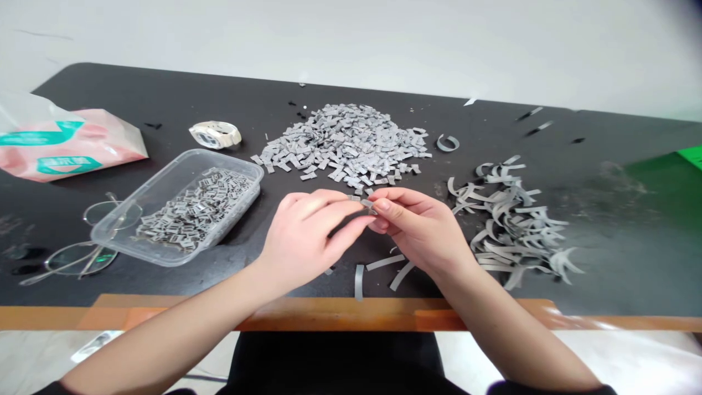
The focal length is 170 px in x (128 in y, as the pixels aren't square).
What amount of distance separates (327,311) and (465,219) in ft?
0.90

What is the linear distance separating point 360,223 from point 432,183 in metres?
0.23

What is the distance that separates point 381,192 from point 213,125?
341 millimetres

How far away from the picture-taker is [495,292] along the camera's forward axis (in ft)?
0.55

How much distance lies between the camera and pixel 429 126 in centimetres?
38.8

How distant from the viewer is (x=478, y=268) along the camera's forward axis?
0.16m

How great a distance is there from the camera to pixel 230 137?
274 millimetres

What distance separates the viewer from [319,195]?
14.8 centimetres

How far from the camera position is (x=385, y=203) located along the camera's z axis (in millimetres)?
155

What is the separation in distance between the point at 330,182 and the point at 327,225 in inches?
6.73

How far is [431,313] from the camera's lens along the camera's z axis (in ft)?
0.78

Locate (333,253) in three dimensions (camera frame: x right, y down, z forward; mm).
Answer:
(-15, 63, 145)

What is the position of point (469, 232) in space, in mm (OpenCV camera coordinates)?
(191, 74, 294)

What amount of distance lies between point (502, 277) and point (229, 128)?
0.54 m

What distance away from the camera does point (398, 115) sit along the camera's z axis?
38.9 cm

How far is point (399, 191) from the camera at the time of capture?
17.7 cm

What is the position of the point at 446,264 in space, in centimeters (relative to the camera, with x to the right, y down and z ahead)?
(8.2, 7.6, 15.5)

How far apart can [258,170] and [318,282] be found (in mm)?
212
